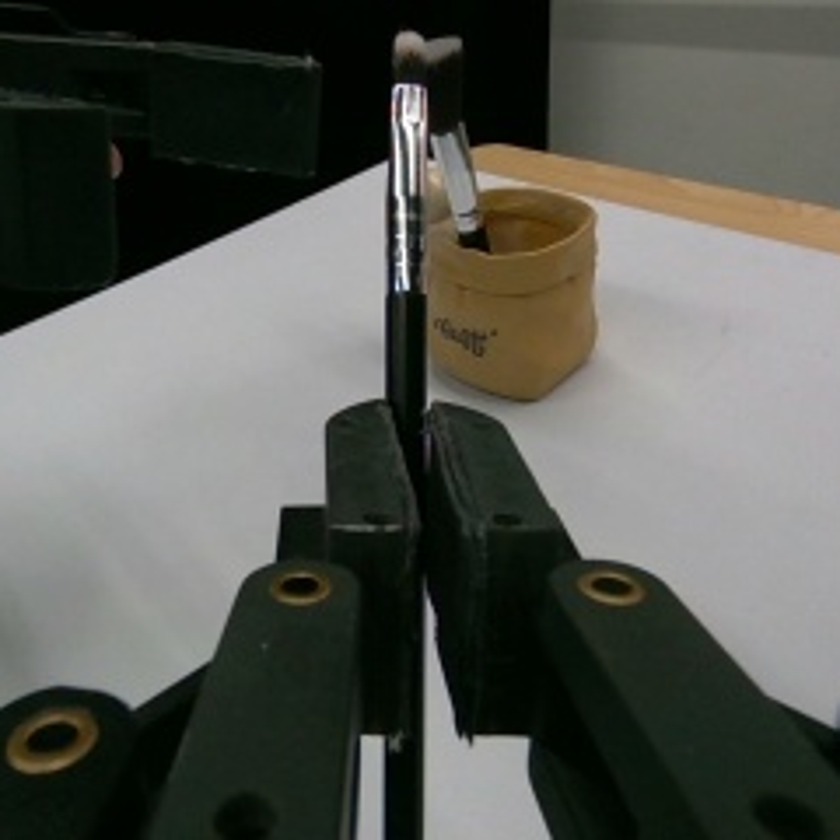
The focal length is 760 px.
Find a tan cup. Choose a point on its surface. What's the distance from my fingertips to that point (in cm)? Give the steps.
Where the fingertips would meet: at (401, 464), depth ≈ 11.2 cm
Tan cup: at (512, 292), depth ≈ 32.6 cm
Forward = object depth - fingertip depth = 32.6 - 11.2 = 21.4 cm
Right of the fingertips ≈ 6.5 cm
Down from the fingertips ≈ -6.1 cm
Total distance = √(forward² + right² + down²) = √(21.4² + 6.5² + (-6.1)²) = 23.2 cm
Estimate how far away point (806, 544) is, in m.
0.267
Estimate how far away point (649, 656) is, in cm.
6.0
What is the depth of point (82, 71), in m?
0.163
